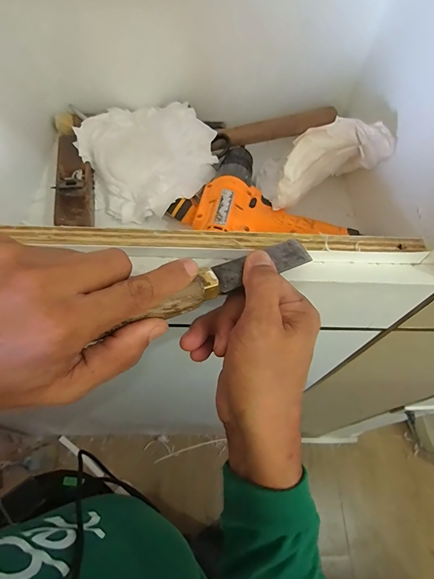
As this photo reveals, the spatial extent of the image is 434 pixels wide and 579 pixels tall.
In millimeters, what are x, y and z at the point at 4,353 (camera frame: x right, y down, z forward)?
(-100, 30, 159)

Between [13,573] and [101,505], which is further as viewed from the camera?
[101,505]

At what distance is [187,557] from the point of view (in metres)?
0.417

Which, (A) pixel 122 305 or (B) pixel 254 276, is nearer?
(A) pixel 122 305

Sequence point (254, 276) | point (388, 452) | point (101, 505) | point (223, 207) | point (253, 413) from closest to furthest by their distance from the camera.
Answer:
point (253, 413)
point (254, 276)
point (223, 207)
point (101, 505)
point (388, 452)

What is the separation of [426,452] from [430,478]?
9.4 cm

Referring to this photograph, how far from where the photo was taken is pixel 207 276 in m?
0.238

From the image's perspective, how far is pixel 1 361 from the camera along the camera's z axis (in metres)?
0.161

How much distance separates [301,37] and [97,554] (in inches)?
23.21

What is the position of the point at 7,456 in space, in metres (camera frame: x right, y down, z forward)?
(-0.813, 0.648, 1.305)

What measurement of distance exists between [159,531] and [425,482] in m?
1.398

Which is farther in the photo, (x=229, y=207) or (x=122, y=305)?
(x=229, y=207)

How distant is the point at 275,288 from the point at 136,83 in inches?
14.74

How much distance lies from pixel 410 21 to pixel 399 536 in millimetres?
1618

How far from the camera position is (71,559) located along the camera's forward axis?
29.0cm

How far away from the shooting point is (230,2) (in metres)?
0.375

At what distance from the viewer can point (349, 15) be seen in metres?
0.378

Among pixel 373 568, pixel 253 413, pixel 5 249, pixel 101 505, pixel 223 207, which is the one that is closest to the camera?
pixel 5 249

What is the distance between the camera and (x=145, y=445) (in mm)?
1373

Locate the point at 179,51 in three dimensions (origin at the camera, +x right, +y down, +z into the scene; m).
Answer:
(-0.047, -0.294, 0.415)

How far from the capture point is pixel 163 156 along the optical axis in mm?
406

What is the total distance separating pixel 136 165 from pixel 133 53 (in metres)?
0.149

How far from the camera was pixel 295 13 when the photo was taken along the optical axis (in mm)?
382
